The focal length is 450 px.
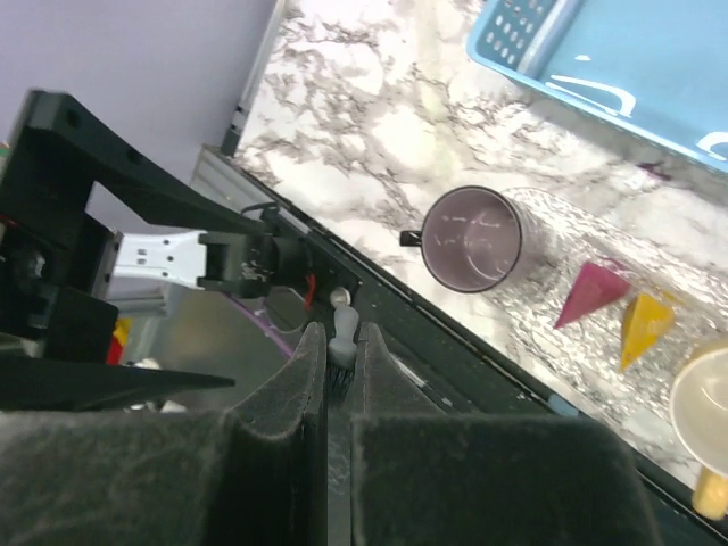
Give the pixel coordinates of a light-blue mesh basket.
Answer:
[614,58]

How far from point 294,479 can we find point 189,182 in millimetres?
773

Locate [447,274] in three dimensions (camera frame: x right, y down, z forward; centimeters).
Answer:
(7.1, -0.1, 39.7)

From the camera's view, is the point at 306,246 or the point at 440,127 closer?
the point at 440,127

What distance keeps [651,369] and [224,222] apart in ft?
1.166

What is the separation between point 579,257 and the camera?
40.0cm

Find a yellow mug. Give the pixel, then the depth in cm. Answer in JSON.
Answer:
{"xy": [705, 398], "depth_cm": 32.6}

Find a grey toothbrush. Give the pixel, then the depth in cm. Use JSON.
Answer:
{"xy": [344, 328], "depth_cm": 13.3}

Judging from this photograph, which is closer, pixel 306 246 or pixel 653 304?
pixel 653 304

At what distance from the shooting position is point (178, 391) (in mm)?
236

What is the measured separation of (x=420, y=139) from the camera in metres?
0.496

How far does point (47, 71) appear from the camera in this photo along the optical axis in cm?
53.2

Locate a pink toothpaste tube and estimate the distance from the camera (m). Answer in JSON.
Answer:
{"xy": [594, 290], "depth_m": 0.282}

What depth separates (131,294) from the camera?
756 millimetres

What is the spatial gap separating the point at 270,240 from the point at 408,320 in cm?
18.1

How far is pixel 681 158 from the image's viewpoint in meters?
0.356

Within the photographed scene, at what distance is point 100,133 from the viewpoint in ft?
0.694

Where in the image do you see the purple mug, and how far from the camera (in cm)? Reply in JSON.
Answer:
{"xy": [472, 239], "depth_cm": 44.8}

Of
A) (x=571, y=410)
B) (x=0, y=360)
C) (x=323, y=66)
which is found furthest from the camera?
(x=323, y=66)

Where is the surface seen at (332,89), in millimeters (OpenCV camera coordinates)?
(-45, -240, 571)

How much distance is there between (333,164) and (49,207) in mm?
396

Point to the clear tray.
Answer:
(557,334)

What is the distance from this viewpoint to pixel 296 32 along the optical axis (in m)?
0.609
